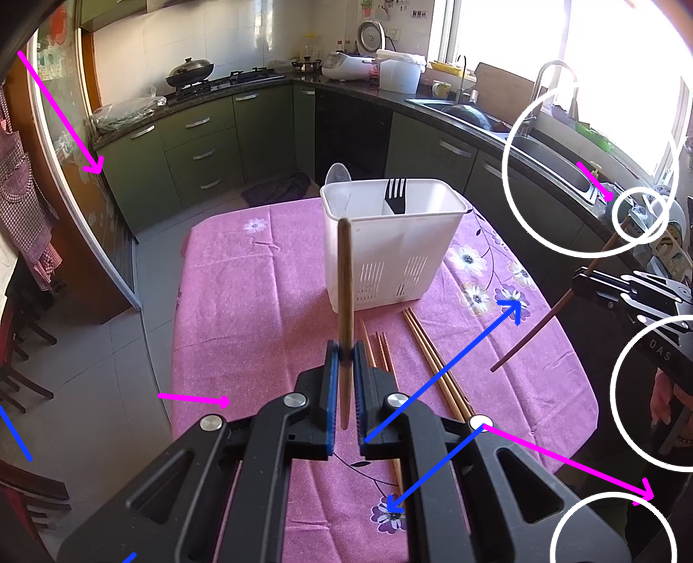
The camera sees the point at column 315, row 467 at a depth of 0.226 m.
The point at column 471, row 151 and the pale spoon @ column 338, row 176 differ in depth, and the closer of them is the pale spoon @ column 338, row 176.
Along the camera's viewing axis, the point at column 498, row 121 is 0.885 m out.
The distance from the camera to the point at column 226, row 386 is 0.275 m.
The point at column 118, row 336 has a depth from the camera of 0.998 m.
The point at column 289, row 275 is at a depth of 0.383 m.
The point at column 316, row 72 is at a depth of 1.428 m.
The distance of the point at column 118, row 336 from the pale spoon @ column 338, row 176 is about 1.447 m.
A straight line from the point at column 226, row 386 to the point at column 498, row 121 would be 1.338 m long.
